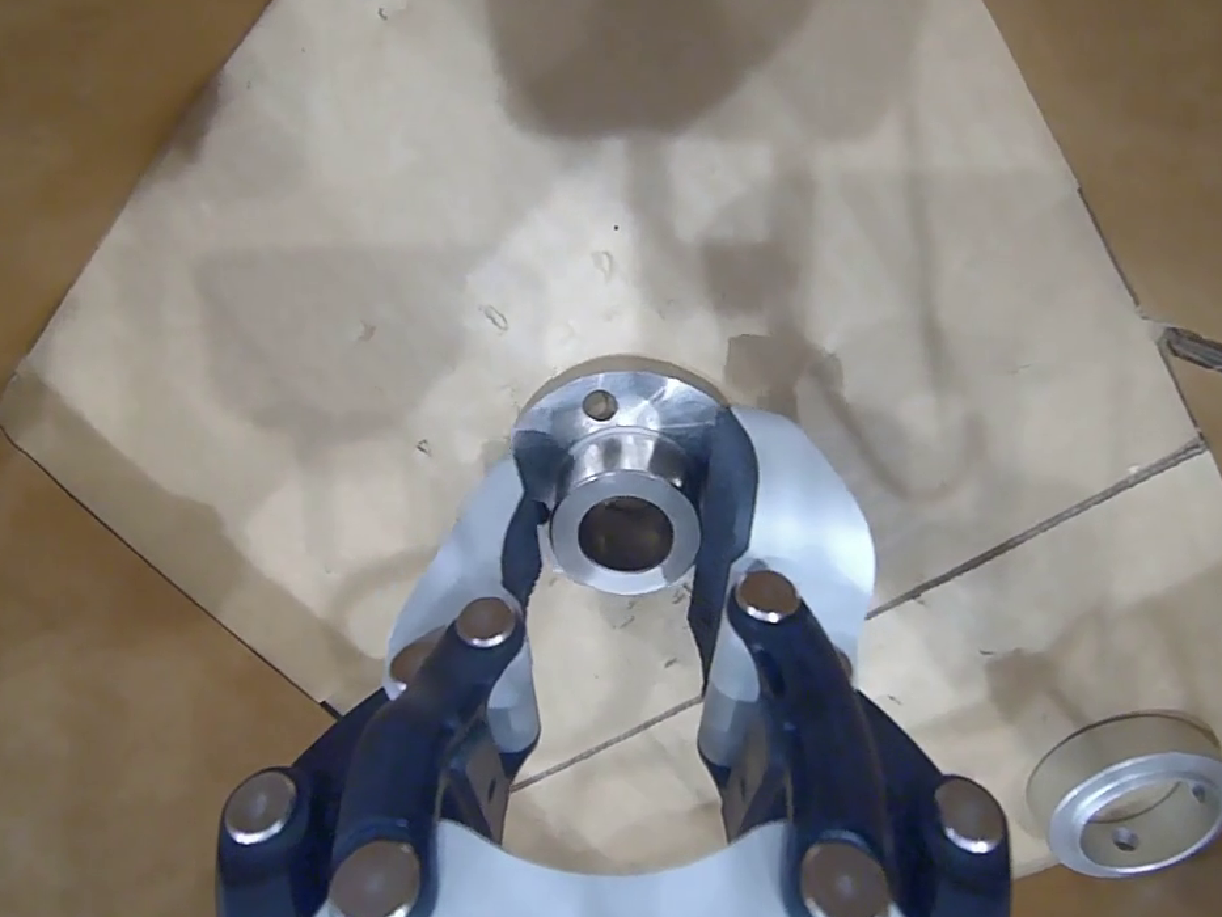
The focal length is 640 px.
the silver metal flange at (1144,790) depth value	16.5 centimeters
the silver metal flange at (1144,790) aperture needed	5.0 centimeters
